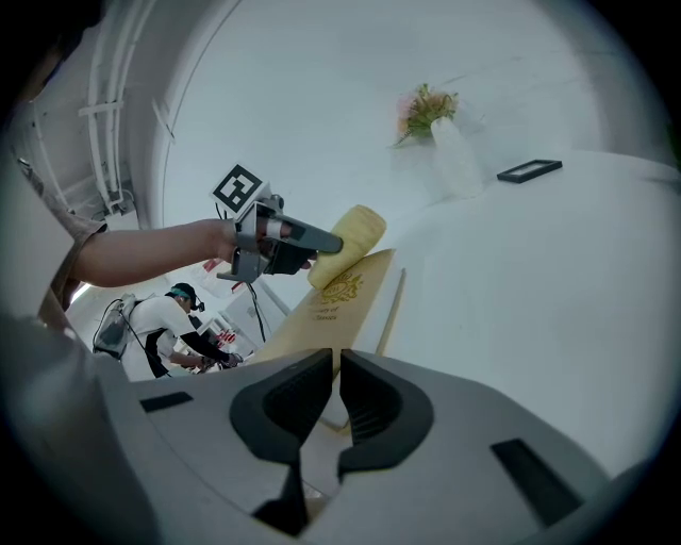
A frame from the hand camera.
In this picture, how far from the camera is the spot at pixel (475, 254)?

181mm

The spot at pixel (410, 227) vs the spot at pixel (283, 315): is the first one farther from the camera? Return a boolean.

false

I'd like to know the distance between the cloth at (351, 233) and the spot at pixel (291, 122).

574mm

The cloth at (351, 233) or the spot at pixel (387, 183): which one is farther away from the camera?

the spot at pixel (387, 183)

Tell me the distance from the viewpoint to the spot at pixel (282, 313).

1126mm

